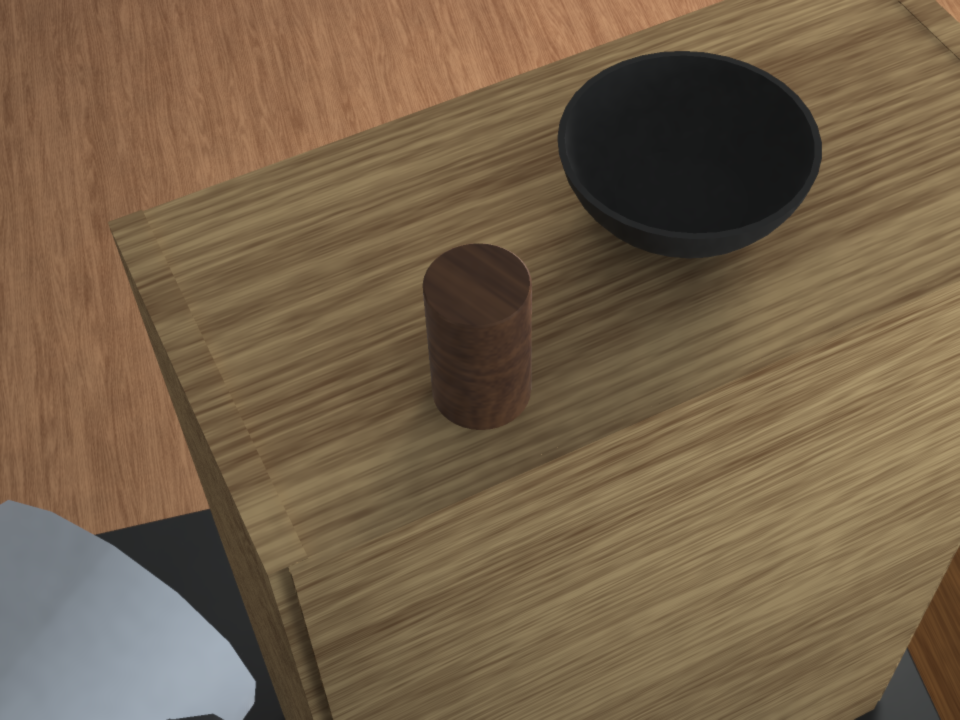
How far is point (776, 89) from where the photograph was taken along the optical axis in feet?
1.937

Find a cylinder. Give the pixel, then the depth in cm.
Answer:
(479, 334), 48.8 cm

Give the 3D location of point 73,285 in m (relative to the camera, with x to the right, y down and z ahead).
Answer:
(-0.615, -0.113, 2.130)

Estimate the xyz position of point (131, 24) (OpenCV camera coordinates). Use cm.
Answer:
(-61.5, -59.2, 248.1)

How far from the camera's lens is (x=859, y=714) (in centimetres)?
102.8

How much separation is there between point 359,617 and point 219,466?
82 millimetres

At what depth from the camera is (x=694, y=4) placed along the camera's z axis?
2474 mm

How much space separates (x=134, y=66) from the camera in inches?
95.12

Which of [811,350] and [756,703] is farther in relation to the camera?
[756,703]

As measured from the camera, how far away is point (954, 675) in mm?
1402

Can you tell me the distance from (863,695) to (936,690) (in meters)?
0.514

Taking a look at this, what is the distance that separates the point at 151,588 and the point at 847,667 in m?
0.659

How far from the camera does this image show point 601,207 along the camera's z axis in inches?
21.69

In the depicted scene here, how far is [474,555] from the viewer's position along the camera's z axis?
21.92 inches

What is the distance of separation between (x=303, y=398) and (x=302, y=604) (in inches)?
3.15

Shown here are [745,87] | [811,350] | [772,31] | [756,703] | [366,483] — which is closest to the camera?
[366,483]

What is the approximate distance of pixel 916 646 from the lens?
4.861 feet
